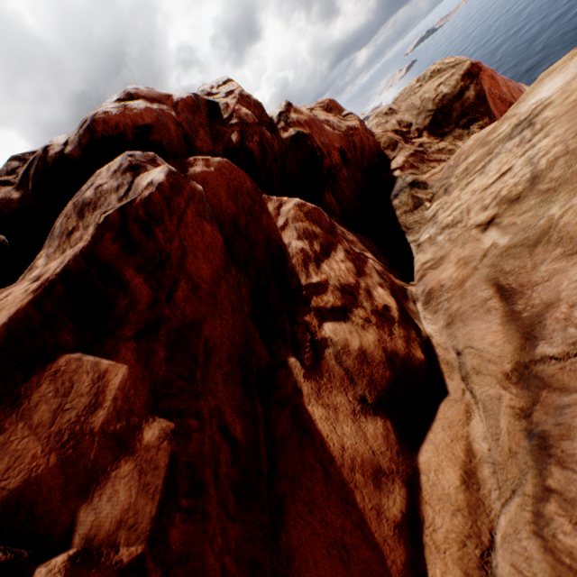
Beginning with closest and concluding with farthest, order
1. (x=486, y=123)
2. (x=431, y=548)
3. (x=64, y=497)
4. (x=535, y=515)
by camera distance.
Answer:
(x=64, y=497) → (x=535, y=515) → (x=431, y=548) → (x=486, y=123)

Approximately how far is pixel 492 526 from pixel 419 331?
13.6 ft

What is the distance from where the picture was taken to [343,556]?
4.20m

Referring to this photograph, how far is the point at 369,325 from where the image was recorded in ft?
23.3

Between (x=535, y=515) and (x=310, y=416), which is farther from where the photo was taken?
(x=310, y=416)

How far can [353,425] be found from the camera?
5.62 m

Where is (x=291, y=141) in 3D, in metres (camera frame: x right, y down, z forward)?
(0.14, -6.53, 12.86)

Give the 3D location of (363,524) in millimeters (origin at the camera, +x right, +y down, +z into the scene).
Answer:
(1179, 3693, 4520)

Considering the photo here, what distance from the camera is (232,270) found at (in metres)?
7.09

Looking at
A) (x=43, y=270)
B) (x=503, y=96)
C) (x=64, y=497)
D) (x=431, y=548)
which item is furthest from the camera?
(x=503, y=96)

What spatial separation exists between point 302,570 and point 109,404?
11.5 feet

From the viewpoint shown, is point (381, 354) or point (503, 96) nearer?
point (381, 354)

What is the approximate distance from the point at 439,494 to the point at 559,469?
1.96 metres

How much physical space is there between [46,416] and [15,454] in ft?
1.38

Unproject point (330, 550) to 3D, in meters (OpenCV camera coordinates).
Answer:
(0.61, 3.82, 4.20)

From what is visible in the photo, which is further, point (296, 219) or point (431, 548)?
point (296, 219)

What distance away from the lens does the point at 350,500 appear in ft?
15.4

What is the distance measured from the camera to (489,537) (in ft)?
14.9

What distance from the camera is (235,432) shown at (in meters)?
4.88

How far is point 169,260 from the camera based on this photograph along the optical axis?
5762mm

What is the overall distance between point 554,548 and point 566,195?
6.44 meters

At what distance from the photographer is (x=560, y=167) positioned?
670cm

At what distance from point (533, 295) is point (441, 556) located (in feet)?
16.1
